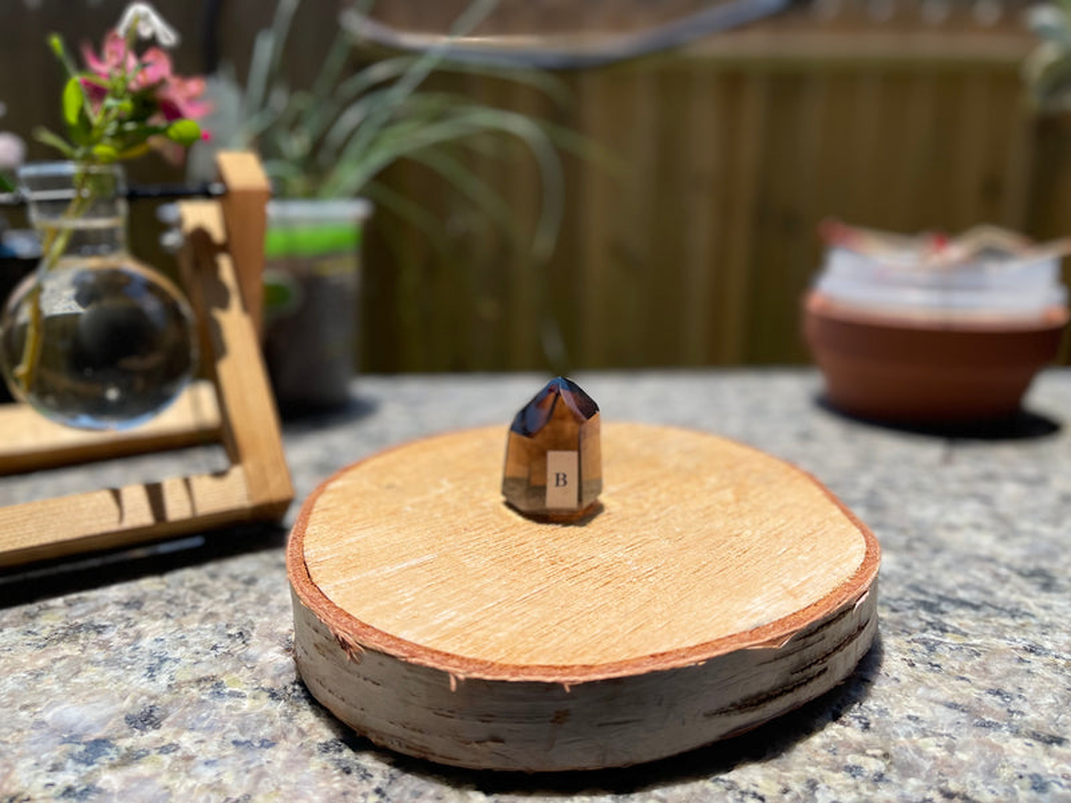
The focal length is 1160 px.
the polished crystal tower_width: 2.5 cm.
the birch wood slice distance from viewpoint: 26.2 cm.
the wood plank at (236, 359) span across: 1.4 cm.
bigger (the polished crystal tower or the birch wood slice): The birch wood slice.
